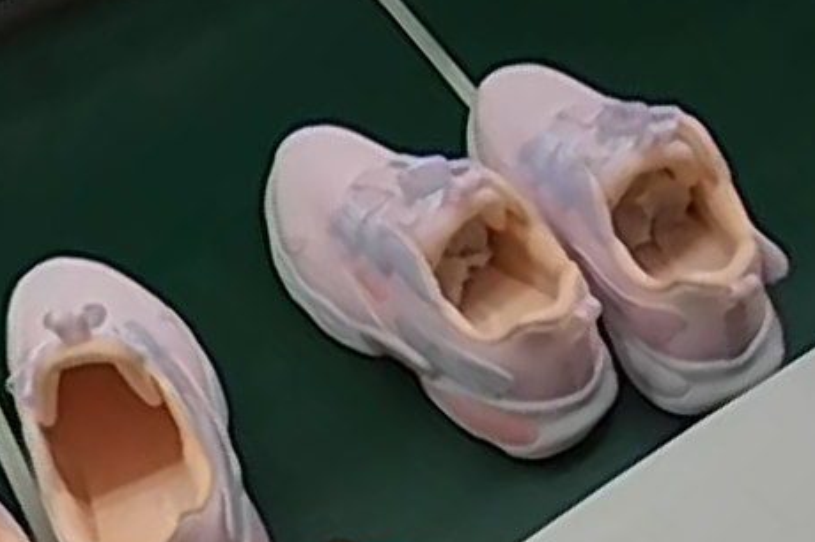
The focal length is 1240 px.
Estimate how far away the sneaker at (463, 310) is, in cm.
59.7
